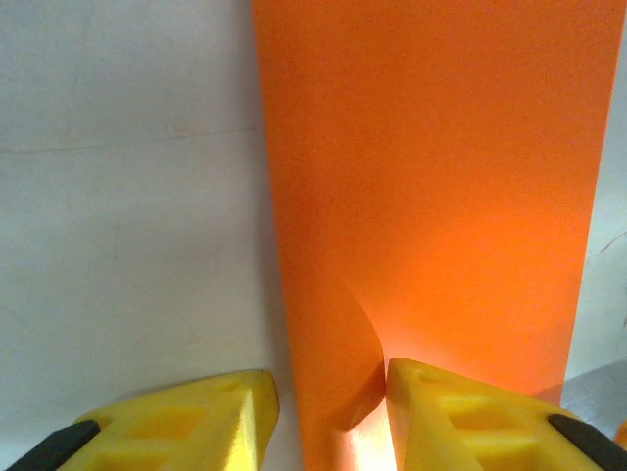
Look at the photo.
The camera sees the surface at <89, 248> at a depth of 7 centimetres.
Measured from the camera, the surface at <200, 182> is 7 centimetres away.
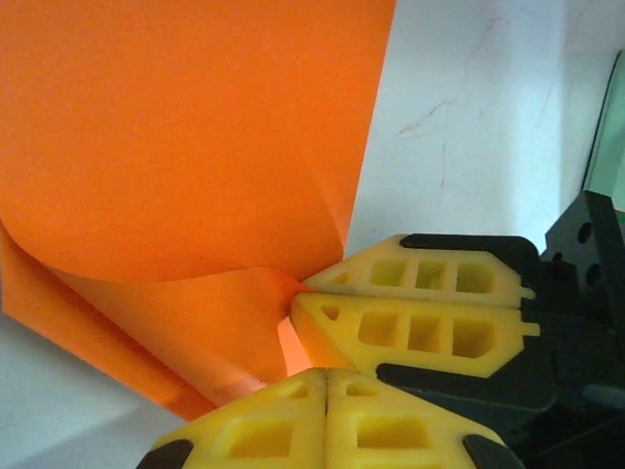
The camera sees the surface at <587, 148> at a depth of 38 centimetres.
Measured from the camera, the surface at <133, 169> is 9 centimetres away.
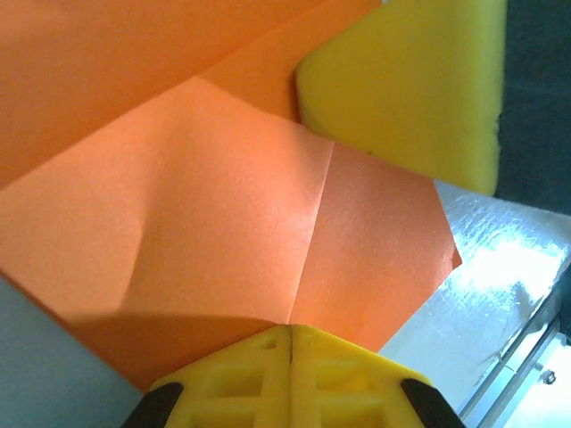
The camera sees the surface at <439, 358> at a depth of 15 centimetres.
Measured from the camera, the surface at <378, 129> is 6 centimetres away.
